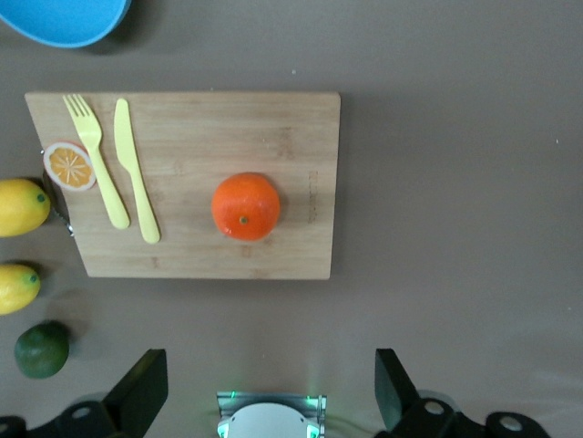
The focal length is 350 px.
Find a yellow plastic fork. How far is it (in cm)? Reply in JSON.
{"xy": [94, 157], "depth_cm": 39.0}
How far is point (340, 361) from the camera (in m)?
0.575
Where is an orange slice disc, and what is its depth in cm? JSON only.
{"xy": [71, 167], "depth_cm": 40.0}
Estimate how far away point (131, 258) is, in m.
0.467
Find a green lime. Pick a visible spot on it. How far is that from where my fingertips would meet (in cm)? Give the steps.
Where the fingertips would meet: at (272, 356), depth ≈ 16.4 cm
Green lime: at (42, 349), depth ≈ 50.5 cm
Ahead = object depth − fingertip depth = 50.5 − 16.4 = 34.1 cm
Right of the fingertips ≈ -35.4 cm
Down from the fingertips ≈ 12.0 cm
Total distance = √(ahead² + right² + down²) = √(34.1² + (-35.4)² + 12.0²) = 50.6 cm
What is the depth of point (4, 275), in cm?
45.0
